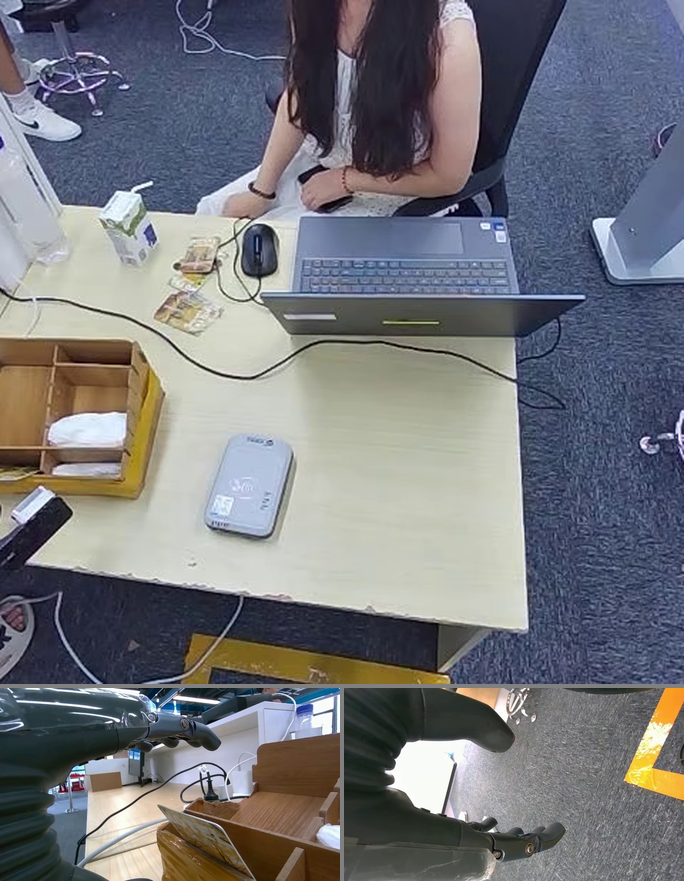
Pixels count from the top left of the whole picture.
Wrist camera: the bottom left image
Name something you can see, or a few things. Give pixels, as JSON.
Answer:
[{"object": "card", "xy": [208, 839]}]

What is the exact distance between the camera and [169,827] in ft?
0.47
